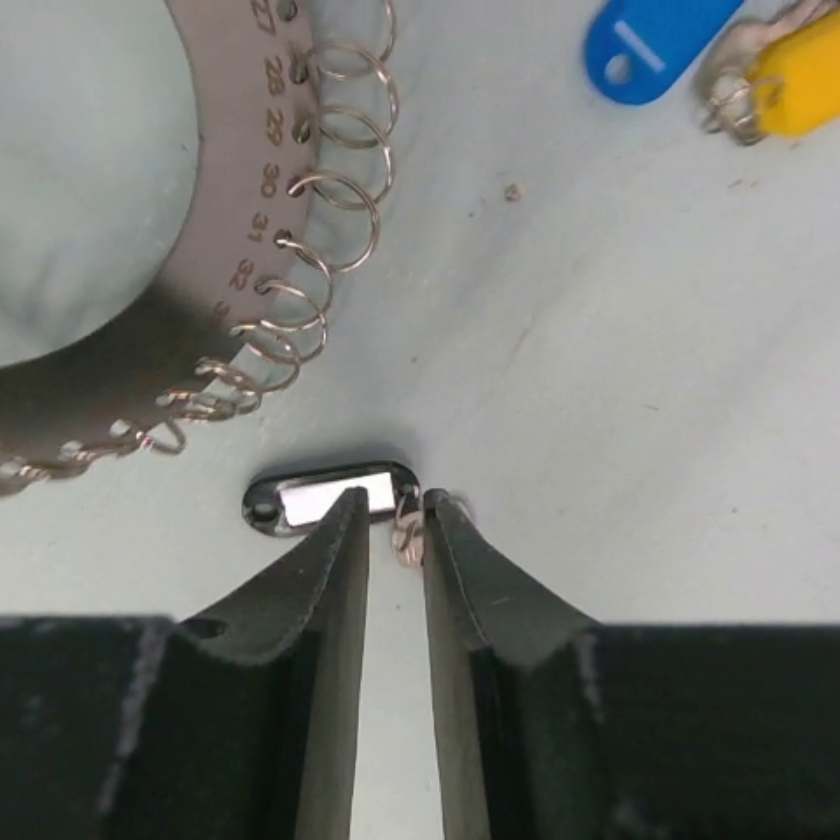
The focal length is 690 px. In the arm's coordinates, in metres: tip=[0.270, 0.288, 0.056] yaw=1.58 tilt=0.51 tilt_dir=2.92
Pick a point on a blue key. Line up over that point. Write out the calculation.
Blue key: pixel (643, 42)
Going straight down, the gripper lands at: (378, 433)
Offset right in the image ~ 0.059 m
Offset up in the image ~ 0.092 m
Image right, in the arm's axes = (cos(yaw), sin(yaw)) = (cos(1.58), sin(1.58)) = (-0.009, 1.000)
Image up, in the arm's axes = (-sin(yaw), cos(yaw)) = (-1.000, -0.009)
Move = offset right * image right + offset up * image up = 0.059 * (-0.009, 1.000) + 0.092 * (-1.000, -0.009) = (-0.093, 0.058) m
New position = tip + move = (0.270, 0.288) + (-0.093, 0.058) = (0.177, 0.346) m
Distance to move = sqrt((-0.093)**2 + 0.058**2) = 0.110 m
Already lined up (within 0.02 m)? 0.110 >= 0.02, so no
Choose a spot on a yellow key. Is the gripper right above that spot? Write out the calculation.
Yellow key: pixel (837, 62)
Going straight down, the gripper lands at: (378, 433)
Offset right in the image ~ 0.105 m
Offset up in the image ~ 0.089 m
Image right, in the arm's axes = (cos(yaw), sin(yaw)) = (cos(1.58), sin(1.58)) = (-0.009, 1.000)
Image up, in the arm's axes = (-sin(yaw), cos(yaw)) = (-1.000, -0.009)
Move = offset right * image right + offset up * image up = 0.105 * (-0.009, 1.000) + 0.089 * (-1.000, -0.009) = (-0.090, 0.104) m
New position = tip + move = (0.270, 0.288) + (-0.090, 0.104) = (0.180, 0.392) m
Distance to move = sqrt((-0.090)**2 + 0.104**2) = 0.138 m
Lined up (within 0.02 m)? 0.138 >= 0.02, so no
